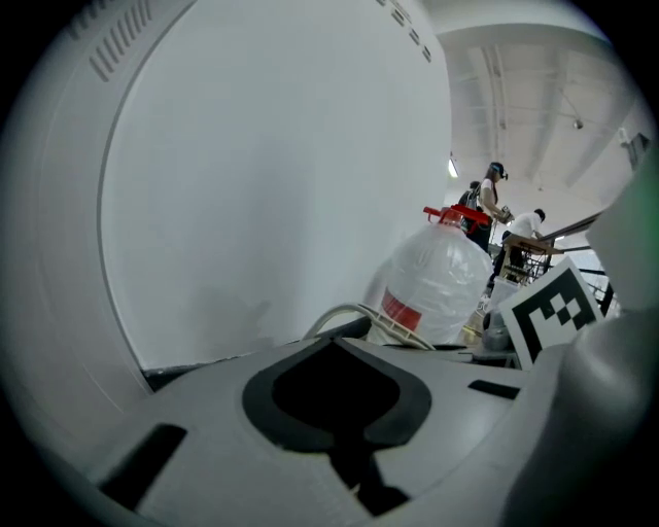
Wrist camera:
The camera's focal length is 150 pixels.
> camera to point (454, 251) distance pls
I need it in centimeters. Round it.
30 cm
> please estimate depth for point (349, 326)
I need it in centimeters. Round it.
50 cm
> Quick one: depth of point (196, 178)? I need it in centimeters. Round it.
16 cm
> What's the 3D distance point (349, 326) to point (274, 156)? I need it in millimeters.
508 mm
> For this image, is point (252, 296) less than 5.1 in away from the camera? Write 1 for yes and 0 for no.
0
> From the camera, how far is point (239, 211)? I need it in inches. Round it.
8 in
